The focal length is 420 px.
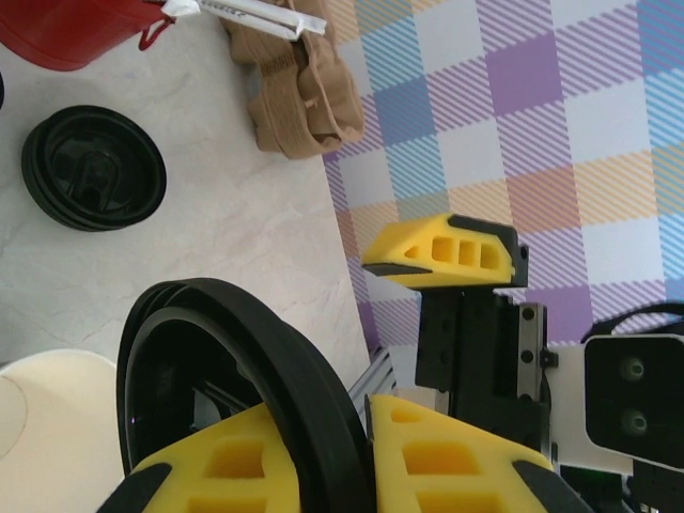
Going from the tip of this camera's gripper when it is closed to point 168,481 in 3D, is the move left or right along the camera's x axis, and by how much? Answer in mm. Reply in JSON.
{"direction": "left", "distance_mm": 24}

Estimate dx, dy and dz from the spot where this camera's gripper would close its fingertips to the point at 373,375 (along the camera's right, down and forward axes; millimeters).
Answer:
(63, 166, 624)

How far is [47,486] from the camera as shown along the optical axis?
0.937 ft

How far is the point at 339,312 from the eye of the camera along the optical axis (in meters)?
0.65

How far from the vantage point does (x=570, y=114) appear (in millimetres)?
559

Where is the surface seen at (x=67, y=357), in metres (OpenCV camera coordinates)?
(-0.135, 0.050, 0.210)

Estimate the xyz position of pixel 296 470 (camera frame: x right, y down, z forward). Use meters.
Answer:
(-0.006, 0.032, 0.062)

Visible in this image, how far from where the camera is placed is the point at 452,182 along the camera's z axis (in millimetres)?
653

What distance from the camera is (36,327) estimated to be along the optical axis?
292 millimetres

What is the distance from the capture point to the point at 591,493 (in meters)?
0.24

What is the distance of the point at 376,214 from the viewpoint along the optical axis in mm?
726

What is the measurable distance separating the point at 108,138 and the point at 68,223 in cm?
7.3

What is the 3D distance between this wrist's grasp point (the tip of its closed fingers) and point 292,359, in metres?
0.03

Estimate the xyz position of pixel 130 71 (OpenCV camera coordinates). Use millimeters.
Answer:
(-188, -171, 380)

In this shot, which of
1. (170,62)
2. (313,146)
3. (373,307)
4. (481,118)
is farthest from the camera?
(373,307)

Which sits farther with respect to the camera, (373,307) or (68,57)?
(373,307)

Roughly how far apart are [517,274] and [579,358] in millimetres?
47

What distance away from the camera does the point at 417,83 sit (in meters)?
0.64

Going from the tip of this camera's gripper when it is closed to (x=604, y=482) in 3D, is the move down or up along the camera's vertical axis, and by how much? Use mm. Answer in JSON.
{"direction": "down", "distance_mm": 94}

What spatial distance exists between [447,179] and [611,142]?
22.0 cm

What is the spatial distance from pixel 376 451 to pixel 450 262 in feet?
0.38

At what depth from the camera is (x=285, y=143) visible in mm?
485

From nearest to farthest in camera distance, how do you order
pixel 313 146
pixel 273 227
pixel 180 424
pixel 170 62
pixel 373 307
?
pixel 180 424 → pixel 170 62 → pixel 313 146 → pixel 273 227 → pixel 373 307

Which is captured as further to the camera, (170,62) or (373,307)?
(373,307)

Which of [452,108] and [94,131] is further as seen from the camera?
[452,108]

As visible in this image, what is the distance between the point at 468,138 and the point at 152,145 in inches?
18.21

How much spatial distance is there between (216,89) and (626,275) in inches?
23.31
